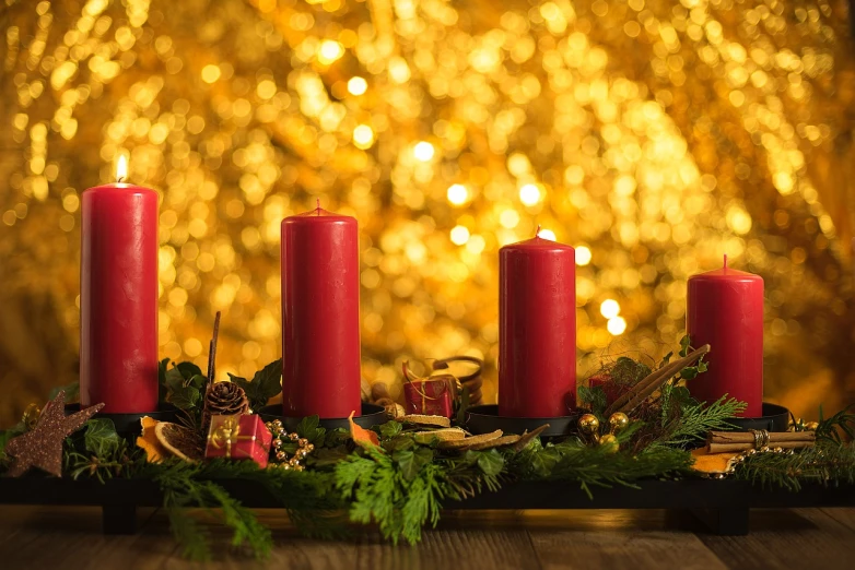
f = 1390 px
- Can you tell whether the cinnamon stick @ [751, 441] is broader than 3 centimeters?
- No.
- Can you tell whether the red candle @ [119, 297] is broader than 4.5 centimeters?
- Yes.
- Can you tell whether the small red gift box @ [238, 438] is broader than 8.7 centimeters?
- No.
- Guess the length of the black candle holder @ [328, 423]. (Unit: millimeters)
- Approximately 100 millimeters.
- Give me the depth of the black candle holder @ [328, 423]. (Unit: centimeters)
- Approximately 107.8 centimeters.
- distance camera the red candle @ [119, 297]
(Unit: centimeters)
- Approximately 109.5 centimeters.
